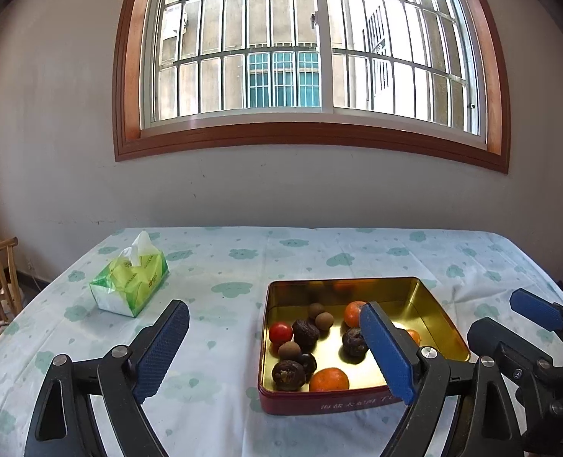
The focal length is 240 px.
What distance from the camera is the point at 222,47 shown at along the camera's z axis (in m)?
0.73

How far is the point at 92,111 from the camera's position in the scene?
627 millimetres

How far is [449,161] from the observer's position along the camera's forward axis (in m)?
0.63

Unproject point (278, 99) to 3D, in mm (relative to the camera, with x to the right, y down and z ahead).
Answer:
(-10, -498, 809)

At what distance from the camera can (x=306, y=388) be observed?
21.1 centimetres

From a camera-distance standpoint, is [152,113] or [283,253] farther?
[152,113]

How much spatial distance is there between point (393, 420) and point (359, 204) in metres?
0.63

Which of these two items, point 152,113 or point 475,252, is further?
point 152,113

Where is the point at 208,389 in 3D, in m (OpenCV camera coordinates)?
(-0.079, 0.176, 0.206)

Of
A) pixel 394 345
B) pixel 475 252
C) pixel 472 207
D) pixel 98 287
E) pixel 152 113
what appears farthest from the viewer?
pixel 152 113

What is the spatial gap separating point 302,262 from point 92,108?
0.98 m

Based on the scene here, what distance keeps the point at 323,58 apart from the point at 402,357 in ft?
2.79

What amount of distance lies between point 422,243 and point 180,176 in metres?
0.76

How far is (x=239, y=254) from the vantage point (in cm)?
49.9

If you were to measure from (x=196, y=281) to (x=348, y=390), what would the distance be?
1.060 ft

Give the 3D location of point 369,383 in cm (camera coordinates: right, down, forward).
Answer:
(10.1, 17.4, 21.1)

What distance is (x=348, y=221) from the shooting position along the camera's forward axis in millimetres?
735

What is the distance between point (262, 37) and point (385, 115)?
572 mm

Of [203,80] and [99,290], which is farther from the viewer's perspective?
[203,80]

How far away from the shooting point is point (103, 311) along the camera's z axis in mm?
297

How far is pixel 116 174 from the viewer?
0.72 m

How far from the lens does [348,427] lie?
162 millimetres

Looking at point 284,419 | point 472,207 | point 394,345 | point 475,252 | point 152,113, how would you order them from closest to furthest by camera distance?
point 394,345 → point 284,419 → point 475,252 → point 472,207 → point 152,113
